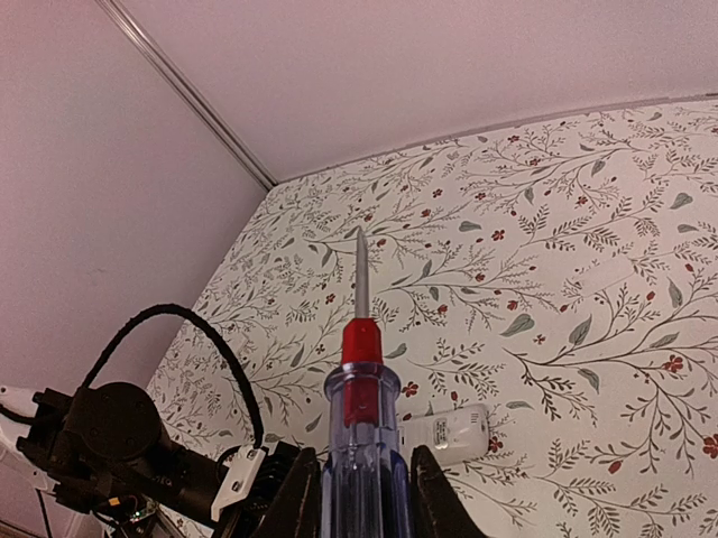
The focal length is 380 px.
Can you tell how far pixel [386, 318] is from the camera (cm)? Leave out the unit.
43.7
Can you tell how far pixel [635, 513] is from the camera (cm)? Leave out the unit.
17.8
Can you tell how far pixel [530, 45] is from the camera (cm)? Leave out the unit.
44.8
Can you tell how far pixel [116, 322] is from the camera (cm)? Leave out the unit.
66.9
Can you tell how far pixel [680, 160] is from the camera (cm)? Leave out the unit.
32.1
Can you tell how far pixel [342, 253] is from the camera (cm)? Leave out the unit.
56.8
